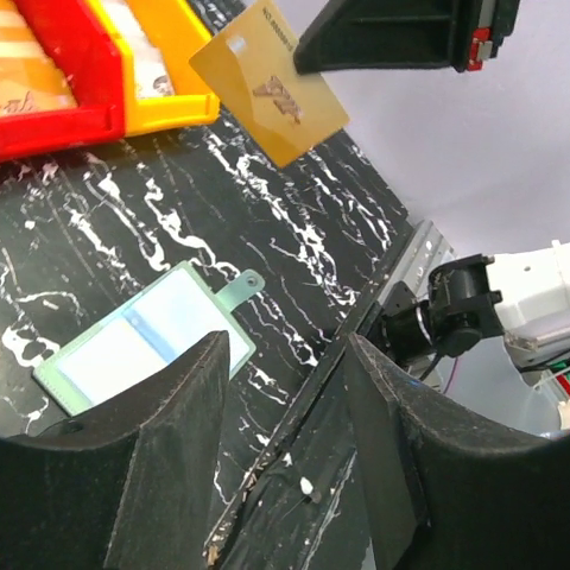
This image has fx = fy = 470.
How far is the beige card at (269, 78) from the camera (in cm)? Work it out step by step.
Physical size ≈ 7.9 cm
Endpoints: (227, 28), (322, 140)
Apparent size = √((322 - 227)² + (140 - 28)²) = 147 px
Distance = focal length · physical size / apparent size = 470 · 7.9 / 147 = 25.3 cm
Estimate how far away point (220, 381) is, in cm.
12.9
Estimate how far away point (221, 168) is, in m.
0.504
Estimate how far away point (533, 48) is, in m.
0.580
